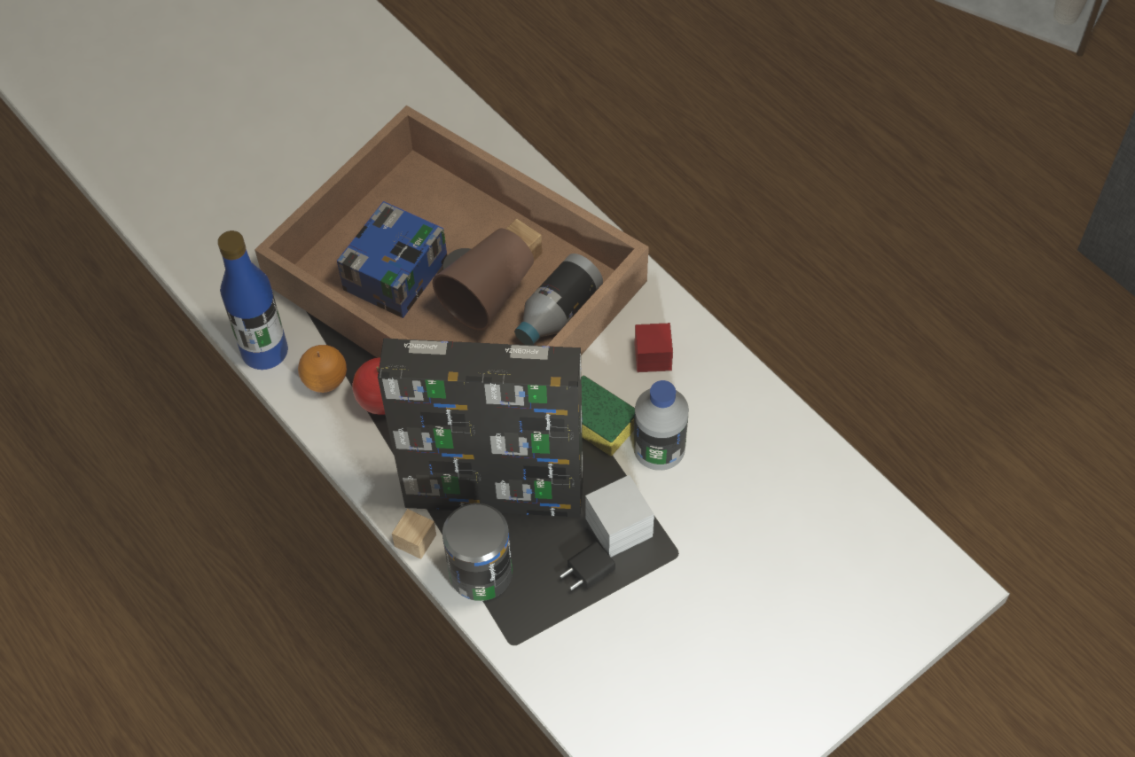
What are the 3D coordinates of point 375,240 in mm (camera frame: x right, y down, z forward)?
(-245, -176, 2105)

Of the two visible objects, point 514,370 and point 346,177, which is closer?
point 514,370

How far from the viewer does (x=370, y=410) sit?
2.02 meters

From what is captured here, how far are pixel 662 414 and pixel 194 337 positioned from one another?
4.781 feet

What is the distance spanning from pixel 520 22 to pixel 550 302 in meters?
1.62

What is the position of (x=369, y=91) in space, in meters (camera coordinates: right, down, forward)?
(-0.280, -0.406, 2.334)

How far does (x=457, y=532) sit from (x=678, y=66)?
1.86 m

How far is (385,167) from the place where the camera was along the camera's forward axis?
2.23 meters

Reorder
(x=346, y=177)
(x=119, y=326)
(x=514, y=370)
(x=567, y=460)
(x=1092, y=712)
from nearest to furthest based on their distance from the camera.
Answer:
(x=514, y=370) < (x=567, y=460) < (x=346, y=177) < (x=1092, y=712) < (x=119, y=326)

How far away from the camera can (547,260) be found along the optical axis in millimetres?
2167

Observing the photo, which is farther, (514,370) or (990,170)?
(990,170)

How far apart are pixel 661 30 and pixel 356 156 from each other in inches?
58.94

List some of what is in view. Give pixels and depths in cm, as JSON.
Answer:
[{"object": "plug", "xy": [590, 565], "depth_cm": 191.1}, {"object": "cube", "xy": [653, 347], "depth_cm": 204.3}]

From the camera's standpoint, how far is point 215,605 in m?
2.82

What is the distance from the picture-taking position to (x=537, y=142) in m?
3.36

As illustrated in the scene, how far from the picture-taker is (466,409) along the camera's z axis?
1773 millimetres

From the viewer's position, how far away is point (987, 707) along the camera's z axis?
106.42 inches

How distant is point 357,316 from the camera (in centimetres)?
203.7
